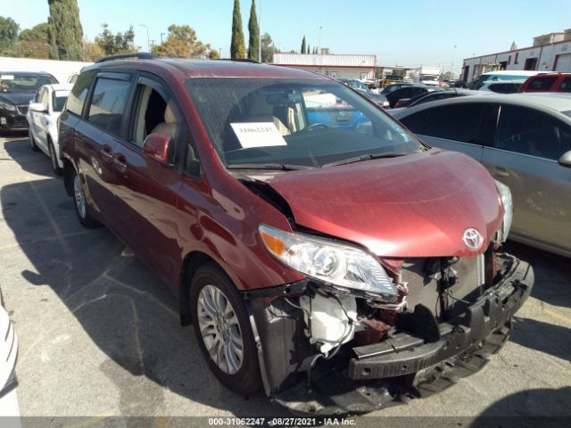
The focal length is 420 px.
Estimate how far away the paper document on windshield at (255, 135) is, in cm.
275.2
